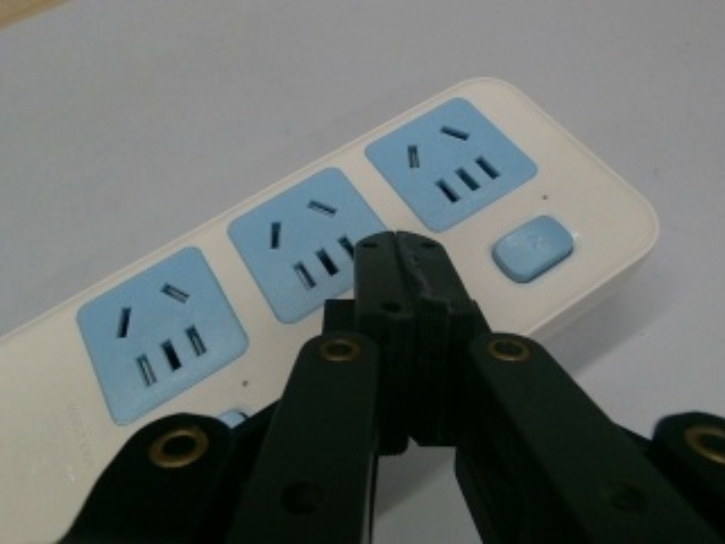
Straight-line distance, the spot at pixel x=381, y=30 to the spot at pixel x=606, y=205 (mm)? Digits only.
127
What's the additional depth of the spot at pixel x=606, y=205 compared with the spot at pixel x=531, y=379 (mm)? Digits only.
51
How far apart, point to point, are the spot at pixel x=531, y=379 and the spot at pixel x=39, y=60 (mm)? Digits only.
247
Is the spot at pixel x=98, y=162 or is the spot at pixel x=504, y=488 the farther one from the camera?
spot at pixel x=98, y=162
Which is the more distant of the spot at pixel x=418, y=427 and the spot at pixel x=39, y=60?
spot at pixel x=39, y=60
Quick one: depth of the spot at pixel x=381, y=30 (mm)? Digits only.
200
